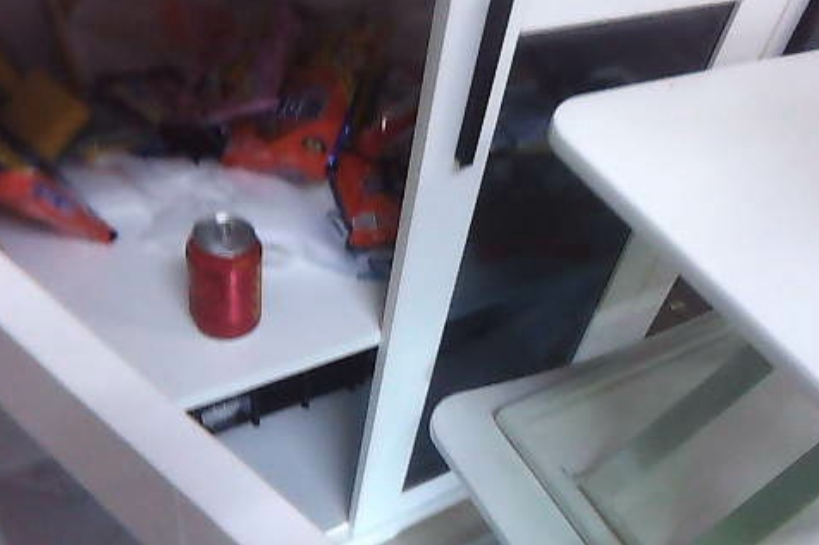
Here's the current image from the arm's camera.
How long is the can at (x=224, y=275), as best you can tell? [cm] Tell me briefly.
12.0cm, roughly.

Please work out how wide the can at (x=224, y=275) is. [cm] Answer in a sentence.
I'd say 6.4cm.

Checking: how far is the can at (x=224, y=275) from my camera right now? [cm] Answer in a sentence.
It's 68.7cm away.

